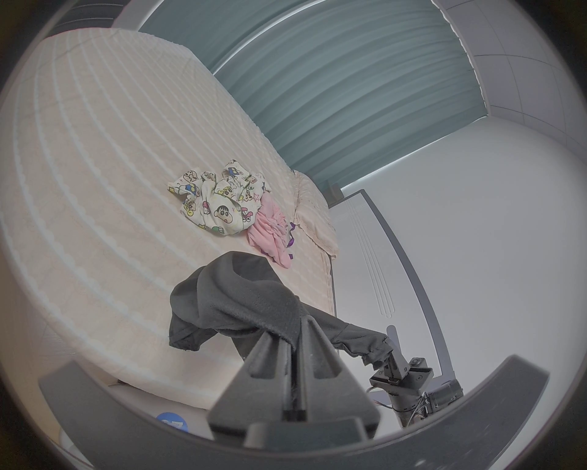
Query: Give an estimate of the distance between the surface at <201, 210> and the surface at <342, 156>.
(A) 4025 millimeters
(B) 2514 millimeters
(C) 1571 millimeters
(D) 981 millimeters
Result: (C)
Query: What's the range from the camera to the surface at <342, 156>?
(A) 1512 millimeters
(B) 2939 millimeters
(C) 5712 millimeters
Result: (A)
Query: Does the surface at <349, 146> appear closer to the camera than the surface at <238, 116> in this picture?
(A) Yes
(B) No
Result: (B)
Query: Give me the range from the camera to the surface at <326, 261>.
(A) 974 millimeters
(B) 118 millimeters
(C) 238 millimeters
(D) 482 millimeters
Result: (A)
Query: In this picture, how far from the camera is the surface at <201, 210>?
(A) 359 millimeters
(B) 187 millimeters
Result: (A)
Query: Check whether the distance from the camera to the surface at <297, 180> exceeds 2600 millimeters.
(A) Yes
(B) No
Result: (B)
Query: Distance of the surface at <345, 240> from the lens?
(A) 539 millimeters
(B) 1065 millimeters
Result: (B)
